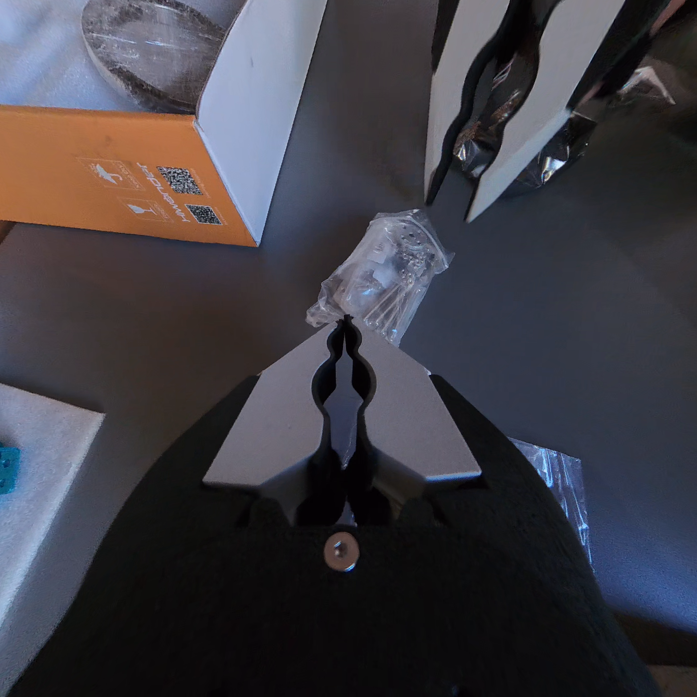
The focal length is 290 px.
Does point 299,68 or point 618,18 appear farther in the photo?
point 299,68

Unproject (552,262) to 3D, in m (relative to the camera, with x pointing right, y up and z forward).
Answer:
(0.139, 0.058, 0.199)

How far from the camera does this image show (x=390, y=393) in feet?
0.291

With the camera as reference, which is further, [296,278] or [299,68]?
[299,68]

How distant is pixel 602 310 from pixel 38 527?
351 mm

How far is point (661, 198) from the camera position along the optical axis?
0.697ft

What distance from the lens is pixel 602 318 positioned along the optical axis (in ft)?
0.612

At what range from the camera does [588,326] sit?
18.5cm

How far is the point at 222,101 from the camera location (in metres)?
0.145

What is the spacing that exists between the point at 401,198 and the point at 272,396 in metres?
0.192

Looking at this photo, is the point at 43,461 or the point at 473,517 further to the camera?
the point at 43,461

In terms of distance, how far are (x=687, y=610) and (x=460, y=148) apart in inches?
11.56

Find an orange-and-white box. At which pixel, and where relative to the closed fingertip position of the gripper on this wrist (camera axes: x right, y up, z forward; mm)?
[113, 170], offset (-123, 79, 1)

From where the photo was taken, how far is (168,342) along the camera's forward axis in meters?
0.189

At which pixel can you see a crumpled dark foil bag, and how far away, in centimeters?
(558, 158), 18.9 centimeters

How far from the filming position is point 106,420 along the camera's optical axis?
175 millimetres

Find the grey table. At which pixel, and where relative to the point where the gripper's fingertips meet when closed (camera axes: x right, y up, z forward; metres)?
[565, 339], offset (0.136, -0.009, 0.031)

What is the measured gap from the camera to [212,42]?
0.199 meters

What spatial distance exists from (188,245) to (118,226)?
4.8cm

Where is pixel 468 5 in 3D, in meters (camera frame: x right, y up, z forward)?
(0.058, 0.165, 0.141)
